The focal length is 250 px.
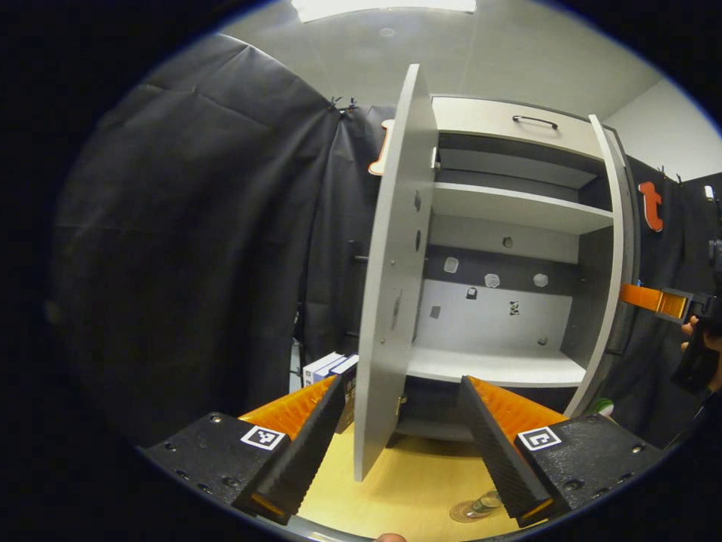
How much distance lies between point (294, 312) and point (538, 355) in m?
0.793

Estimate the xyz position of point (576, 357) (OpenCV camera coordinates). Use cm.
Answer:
(56.7, 27.1, 41.3)

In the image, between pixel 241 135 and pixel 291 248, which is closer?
pixel 241 135

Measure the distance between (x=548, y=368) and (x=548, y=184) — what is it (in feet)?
2.079

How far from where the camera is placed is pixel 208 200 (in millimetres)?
468

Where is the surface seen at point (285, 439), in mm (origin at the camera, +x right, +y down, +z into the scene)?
(-33, 70, 67)

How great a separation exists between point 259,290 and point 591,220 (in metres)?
0.933

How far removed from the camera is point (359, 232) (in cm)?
83.2

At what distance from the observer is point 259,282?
26.53 inches

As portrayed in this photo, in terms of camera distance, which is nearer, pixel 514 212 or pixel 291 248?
pixel 514 212

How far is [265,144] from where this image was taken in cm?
56.7

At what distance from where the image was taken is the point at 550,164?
42.4 cm

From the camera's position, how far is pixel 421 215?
0.362 metres

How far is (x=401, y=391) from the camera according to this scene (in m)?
0.423

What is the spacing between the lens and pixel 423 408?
0.536 m

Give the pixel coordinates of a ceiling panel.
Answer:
(386,5)

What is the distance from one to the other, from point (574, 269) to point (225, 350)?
42.14 inches

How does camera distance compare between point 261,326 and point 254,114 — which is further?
point 261,326
